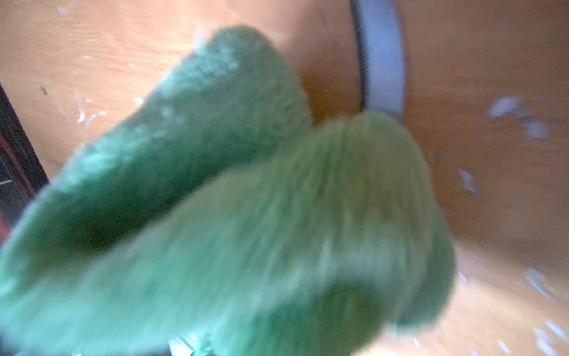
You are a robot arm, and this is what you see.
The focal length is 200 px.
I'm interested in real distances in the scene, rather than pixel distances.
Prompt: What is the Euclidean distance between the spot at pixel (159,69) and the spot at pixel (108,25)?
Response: Around 6.2 cm

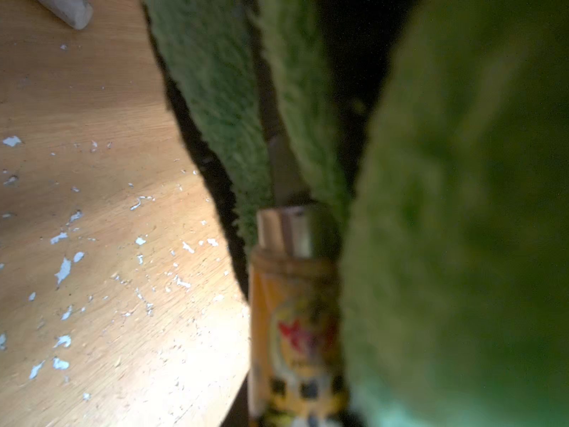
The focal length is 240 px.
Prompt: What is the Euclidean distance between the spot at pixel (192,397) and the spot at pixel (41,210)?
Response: Around 16.5 cm

